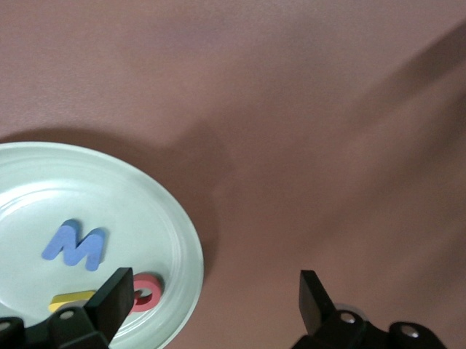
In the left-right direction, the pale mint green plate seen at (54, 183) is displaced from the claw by 11 cm to the left.
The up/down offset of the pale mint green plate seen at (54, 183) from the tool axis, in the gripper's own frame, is 6 cm up.
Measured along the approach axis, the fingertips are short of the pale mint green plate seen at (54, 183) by 3 cm.
